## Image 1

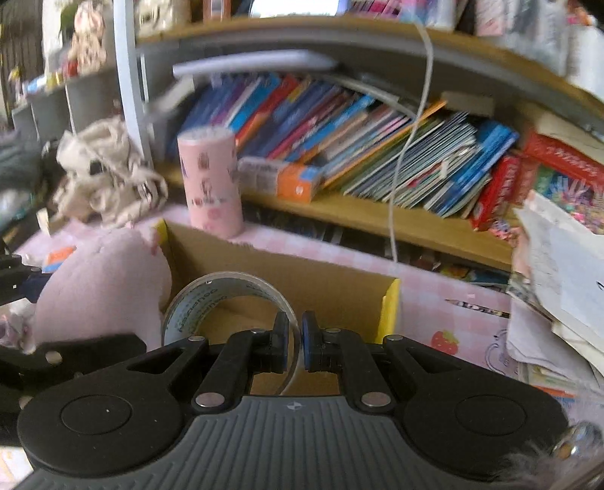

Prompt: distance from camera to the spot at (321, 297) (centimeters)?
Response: 25.8 cm

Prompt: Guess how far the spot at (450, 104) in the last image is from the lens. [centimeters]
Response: 35.1 cm

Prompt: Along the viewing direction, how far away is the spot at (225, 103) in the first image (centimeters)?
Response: 46.0 cm

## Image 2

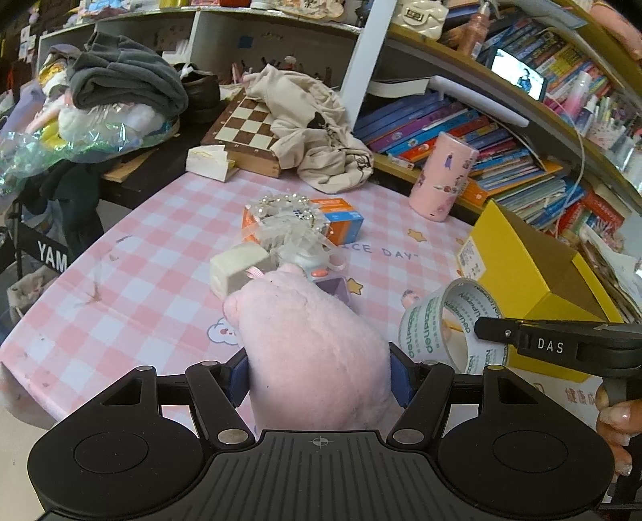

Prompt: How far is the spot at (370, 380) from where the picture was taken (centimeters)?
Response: 11.9 cm

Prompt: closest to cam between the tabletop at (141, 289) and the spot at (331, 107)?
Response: the tabletop at (141, 289)

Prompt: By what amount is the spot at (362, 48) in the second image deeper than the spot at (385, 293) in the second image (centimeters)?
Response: 8.0 cm

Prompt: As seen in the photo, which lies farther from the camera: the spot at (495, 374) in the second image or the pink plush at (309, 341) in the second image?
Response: the pink plush at (309, 341) in the second image

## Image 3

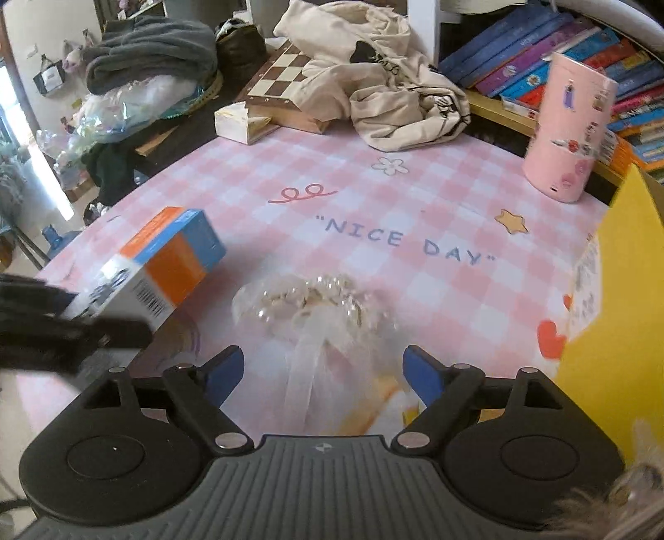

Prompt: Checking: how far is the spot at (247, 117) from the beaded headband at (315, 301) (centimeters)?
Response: 27.7 cm

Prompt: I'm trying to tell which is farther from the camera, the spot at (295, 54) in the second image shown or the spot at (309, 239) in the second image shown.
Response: the spot at (295, 54) in the second image shown

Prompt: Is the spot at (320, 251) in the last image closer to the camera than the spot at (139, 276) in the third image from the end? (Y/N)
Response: N

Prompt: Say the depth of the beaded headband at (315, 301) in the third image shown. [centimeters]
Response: 22.0 cm

